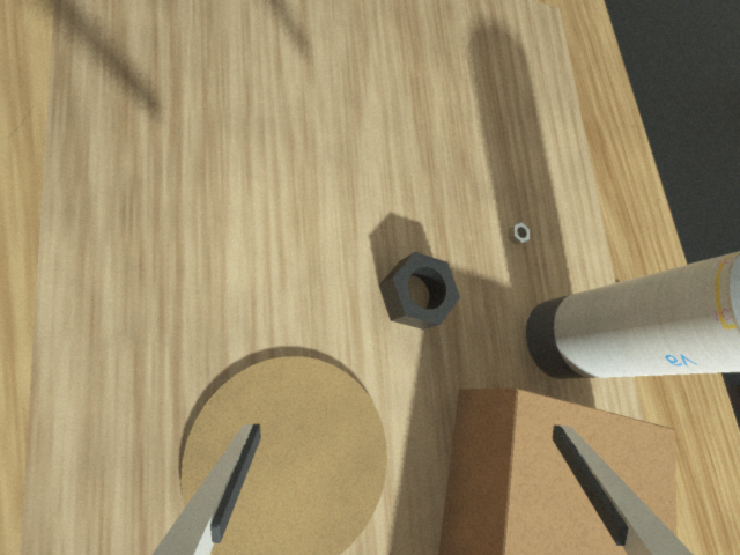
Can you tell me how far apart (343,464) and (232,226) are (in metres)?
0.139

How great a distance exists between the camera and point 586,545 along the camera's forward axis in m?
0.229

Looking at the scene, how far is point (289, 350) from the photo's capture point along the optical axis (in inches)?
9.82

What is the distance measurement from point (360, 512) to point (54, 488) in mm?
139

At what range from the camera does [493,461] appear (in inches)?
9.26

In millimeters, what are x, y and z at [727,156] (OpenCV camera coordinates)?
(1577, -532, 2058)

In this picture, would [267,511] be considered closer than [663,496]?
Yes

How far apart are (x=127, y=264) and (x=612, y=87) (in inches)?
16.15

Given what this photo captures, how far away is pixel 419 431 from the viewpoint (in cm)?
26.7

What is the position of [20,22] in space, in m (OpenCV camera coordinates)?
(-0.176, -0.129, 0.236)

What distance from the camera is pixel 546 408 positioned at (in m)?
0.238

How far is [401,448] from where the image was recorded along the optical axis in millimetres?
261

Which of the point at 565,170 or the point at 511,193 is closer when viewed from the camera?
the point at 511,193

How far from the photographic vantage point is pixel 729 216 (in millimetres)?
1957

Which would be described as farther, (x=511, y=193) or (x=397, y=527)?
(x=511, y=193)

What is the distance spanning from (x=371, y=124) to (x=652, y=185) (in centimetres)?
26.1

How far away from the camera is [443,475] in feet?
0.875
